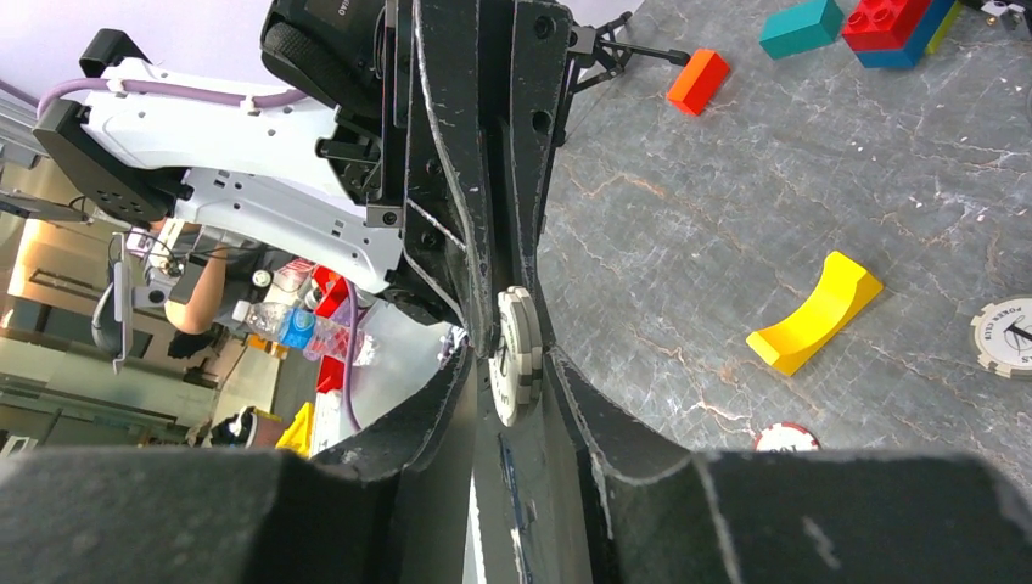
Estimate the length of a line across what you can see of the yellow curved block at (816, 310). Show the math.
Real size ≈ 7.5 cm
Endpoints: (766, 361), (861, 266)
Size in pixels = √((861 − 766)² + (361 − 266)²) = 134 px
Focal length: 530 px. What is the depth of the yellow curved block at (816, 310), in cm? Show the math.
Distance = focal length × real size / size in pixels = 530 × 7.5 / 134 = 29.7 cm
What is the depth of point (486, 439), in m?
0.543
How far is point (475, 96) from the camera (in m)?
0.179
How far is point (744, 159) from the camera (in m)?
0.422
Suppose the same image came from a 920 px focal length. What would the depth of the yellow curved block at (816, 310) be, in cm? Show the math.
Distance = focal length × real size / size in pixels = 920 × 7.5 / 134 = 51.5 cm
